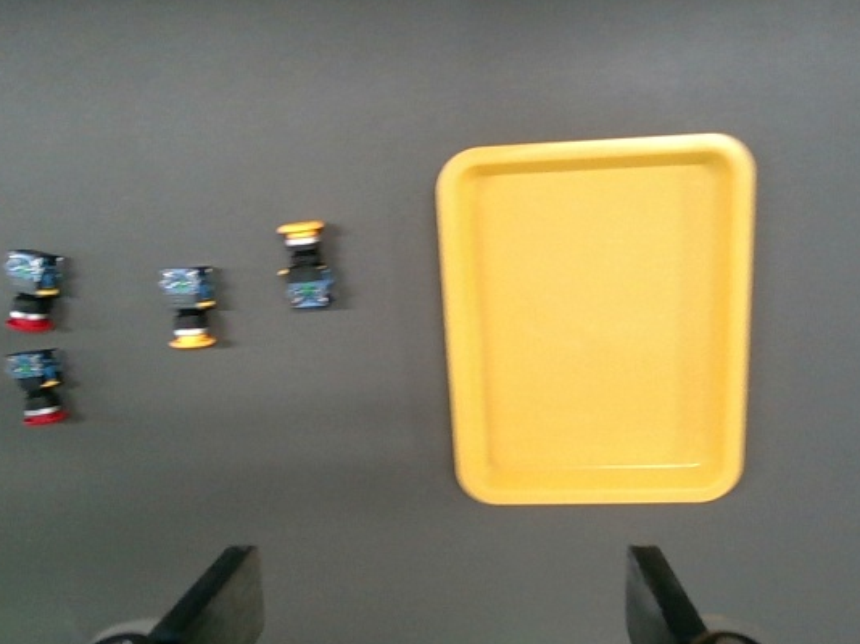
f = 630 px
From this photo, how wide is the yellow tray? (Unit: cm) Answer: roughly 27.2cm
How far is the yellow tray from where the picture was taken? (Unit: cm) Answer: roughly 52.1cm
